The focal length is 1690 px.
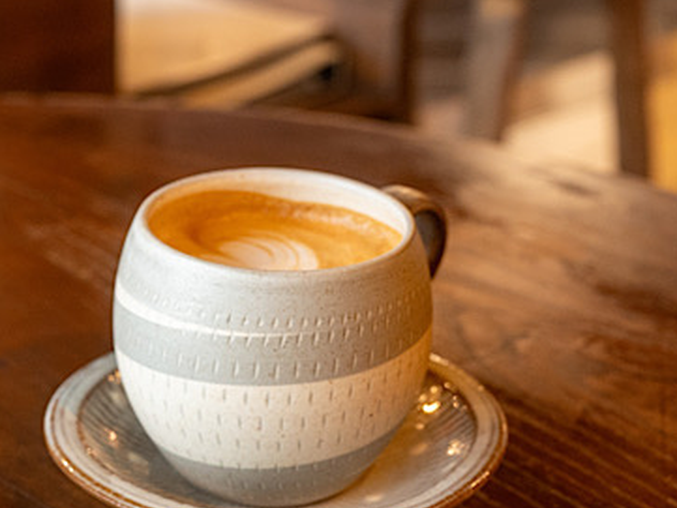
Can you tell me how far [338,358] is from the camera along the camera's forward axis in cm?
63

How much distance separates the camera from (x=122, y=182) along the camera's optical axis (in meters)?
1.02

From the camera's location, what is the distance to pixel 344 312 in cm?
63

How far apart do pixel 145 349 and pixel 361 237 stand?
105 millimetres

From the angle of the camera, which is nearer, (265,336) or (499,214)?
(265,336)

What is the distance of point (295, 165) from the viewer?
104 centimetres

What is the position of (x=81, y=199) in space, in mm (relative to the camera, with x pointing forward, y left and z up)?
(1000, 153, 32)

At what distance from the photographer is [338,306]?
627 mm

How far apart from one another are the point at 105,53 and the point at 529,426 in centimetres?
134

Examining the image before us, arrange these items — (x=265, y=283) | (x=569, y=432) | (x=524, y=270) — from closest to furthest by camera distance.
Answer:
(x=265, y=283) → (x=569, y=432) → (x=524, y=270)

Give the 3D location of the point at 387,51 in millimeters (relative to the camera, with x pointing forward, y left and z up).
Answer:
(2201, -63, 263)

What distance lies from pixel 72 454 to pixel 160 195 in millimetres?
111

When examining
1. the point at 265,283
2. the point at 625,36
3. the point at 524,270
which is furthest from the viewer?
the point at 625,36

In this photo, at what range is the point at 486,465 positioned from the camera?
681 mm

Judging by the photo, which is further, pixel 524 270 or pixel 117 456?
pixel 524 270

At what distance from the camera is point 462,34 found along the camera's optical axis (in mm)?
3769

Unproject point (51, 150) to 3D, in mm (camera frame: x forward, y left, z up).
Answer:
(1077, 184, 66)

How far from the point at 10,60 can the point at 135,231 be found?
132 cm

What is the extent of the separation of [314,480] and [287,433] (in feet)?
0.09

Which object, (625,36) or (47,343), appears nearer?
(47,343)

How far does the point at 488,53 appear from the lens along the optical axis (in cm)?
250

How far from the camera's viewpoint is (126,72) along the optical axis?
2.07m

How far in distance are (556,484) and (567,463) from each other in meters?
0.02
